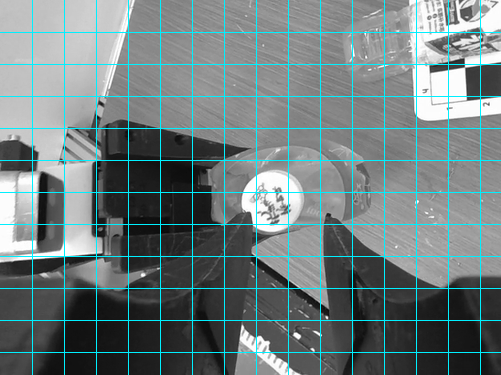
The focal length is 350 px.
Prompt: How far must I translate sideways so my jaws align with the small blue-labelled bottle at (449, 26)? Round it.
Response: 15 centimeters right to line up with the small blue-labelled bottle at (449, 26).

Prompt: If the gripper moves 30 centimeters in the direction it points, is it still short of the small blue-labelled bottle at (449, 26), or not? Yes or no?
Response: no

